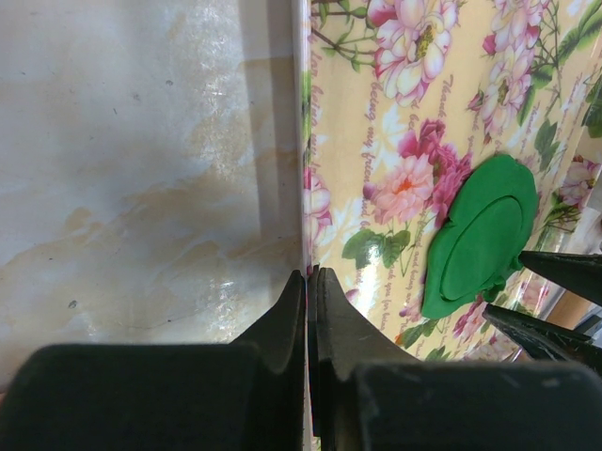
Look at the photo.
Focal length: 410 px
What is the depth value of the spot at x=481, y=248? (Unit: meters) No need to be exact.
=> 0.21
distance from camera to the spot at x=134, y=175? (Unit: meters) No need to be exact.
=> 0.10
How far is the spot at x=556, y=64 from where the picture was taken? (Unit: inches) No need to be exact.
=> 7
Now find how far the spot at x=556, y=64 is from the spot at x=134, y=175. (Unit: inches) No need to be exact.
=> 7
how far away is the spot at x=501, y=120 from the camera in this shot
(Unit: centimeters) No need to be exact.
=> 18
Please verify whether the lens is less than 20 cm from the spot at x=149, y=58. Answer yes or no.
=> yes
